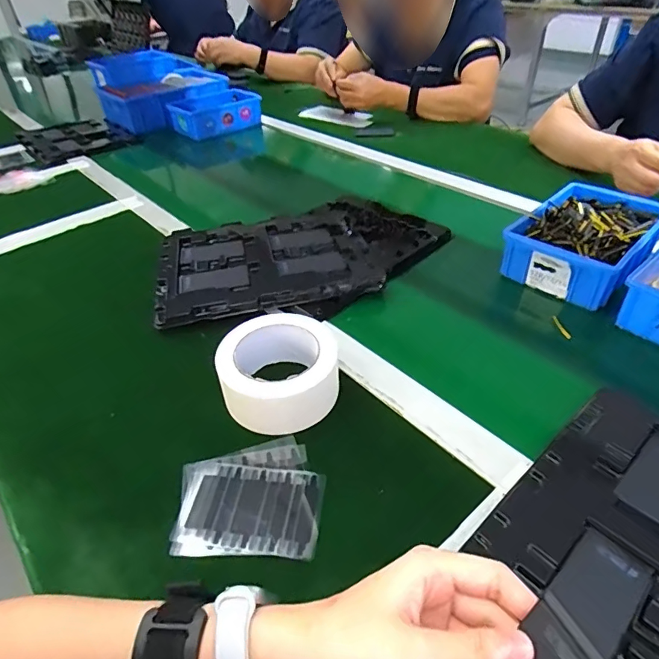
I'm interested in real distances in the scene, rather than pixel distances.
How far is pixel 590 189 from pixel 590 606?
22.51 inches

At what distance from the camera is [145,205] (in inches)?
33.07

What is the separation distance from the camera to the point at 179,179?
166.8 centimetres

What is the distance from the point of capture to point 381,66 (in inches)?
58.96

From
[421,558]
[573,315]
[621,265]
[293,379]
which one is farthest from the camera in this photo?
[573,315]

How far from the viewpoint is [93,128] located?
1.194 metres

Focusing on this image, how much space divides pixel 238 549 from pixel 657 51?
108.3 cm

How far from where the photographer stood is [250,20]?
6.159ft

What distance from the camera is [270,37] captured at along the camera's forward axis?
1.772 metres

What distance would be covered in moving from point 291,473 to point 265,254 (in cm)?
34.0

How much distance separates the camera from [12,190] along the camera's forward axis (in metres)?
0.904

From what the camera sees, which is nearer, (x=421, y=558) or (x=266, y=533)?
(x=421, y=558)

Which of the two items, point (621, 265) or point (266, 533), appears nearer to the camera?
point (266, 533)

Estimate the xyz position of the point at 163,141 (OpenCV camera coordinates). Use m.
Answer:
(-0.394, -0.446, 1.097)

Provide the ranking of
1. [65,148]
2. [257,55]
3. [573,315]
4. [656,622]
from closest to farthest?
[656,622] < [573,315] < [65,148] < [257,55]

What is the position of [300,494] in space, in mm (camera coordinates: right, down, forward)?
(-24, 134, 376)

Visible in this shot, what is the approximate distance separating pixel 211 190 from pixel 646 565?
5.907 ft

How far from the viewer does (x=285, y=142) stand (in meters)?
1.796

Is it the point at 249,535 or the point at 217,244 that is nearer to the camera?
the point at 249,535

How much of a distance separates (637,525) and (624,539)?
0.053 ft

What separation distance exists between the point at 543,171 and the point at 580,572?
932 millimetres

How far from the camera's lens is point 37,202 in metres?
0.964

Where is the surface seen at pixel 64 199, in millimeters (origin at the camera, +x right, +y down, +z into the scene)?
(-536, -262, 932)
